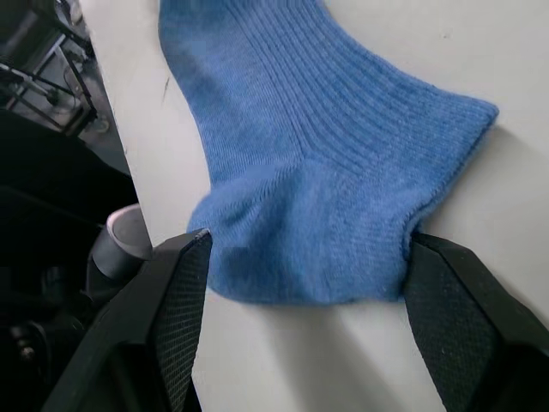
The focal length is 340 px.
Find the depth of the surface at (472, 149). Estimated at 90 mm.
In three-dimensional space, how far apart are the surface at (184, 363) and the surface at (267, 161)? Around 82 mm.
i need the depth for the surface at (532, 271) 80 mm.
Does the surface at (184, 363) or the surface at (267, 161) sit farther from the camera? That's the surface at (267, 161).
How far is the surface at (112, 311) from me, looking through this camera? Depth: 62 mm.
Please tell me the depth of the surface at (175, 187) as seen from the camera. 166 mm from the camera.
